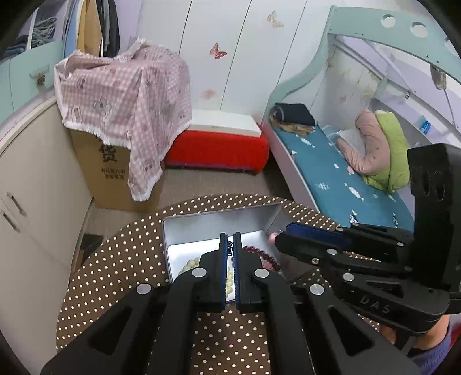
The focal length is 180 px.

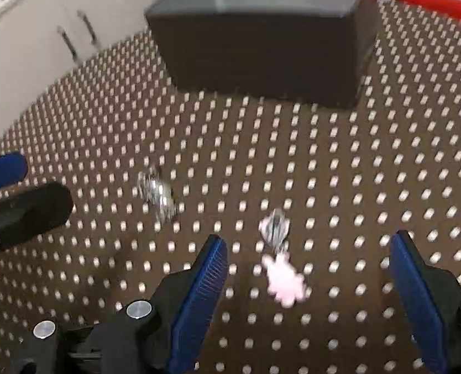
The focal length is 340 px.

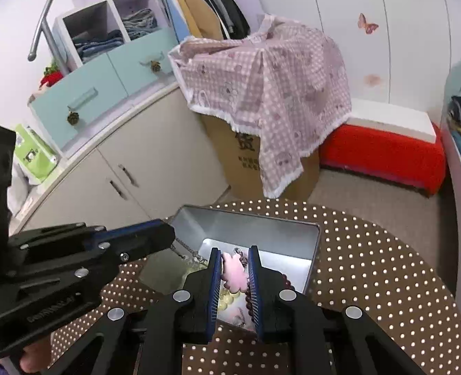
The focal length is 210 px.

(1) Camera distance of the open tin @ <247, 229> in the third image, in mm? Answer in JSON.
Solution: {"result_mm": 204}
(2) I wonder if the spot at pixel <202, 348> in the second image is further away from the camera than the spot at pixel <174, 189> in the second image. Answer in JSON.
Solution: {"result": false}
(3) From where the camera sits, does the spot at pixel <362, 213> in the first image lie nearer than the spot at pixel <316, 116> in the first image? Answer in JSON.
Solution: {"result": true}
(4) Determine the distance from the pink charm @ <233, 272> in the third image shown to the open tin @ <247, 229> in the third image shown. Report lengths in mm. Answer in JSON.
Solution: {"result_mm": 87}
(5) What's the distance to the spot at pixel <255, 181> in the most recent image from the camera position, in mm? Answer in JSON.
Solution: {"result_mm": 1119}
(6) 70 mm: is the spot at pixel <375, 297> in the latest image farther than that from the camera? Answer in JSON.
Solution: {"result": true}
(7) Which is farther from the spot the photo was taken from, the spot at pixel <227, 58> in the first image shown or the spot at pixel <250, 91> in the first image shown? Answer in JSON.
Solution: {"result": "spot at pixel <250, 91> in the first image shown"}
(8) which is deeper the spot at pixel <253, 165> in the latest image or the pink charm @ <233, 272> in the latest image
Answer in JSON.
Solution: {"result": "spot at pixel <253, 165> in the latest image"}
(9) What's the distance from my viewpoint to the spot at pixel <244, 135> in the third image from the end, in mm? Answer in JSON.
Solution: {"result_mm": 1229}
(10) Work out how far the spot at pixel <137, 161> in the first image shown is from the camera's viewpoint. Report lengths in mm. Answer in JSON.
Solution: {"result_mm": 608}
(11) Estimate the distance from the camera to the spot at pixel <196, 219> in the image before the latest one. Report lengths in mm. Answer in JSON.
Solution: {"result_mm": 185}
